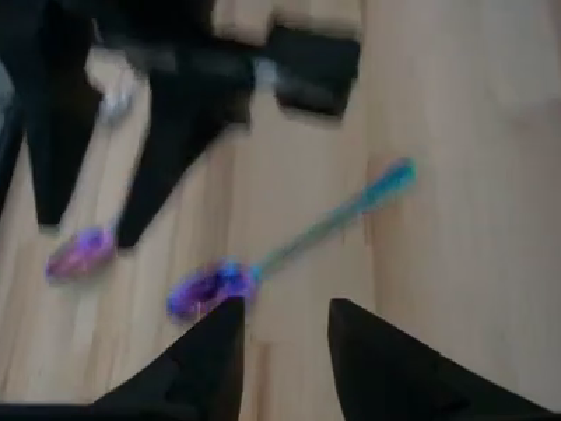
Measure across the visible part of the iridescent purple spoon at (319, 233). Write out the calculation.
True size ≈ 19.5 cm
Endpoints: (172, 314), (408, 185)
Apparent size = sqrt((408 - 172)^2 + (314 - 185)^2) = 269 px
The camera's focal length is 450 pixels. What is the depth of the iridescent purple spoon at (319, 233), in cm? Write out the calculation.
Distance = focal length * true size / apparent size = 450 * 19.5 / 269 = 32.6 cm
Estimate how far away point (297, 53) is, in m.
0.15
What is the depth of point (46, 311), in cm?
41.2
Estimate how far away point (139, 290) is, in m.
0.38
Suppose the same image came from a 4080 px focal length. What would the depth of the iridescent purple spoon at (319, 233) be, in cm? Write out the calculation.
Distance = focal length * true size / apparent size = 4080 * 19.5 / 269 = 295.8 cm
